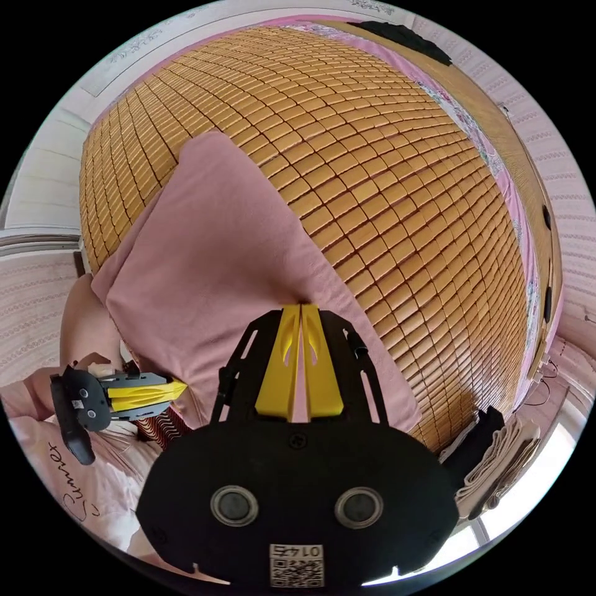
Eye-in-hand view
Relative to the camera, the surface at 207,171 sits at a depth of 133 millimetres.
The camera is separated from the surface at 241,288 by 156 millimetres.
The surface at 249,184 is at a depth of 138 millimetres.
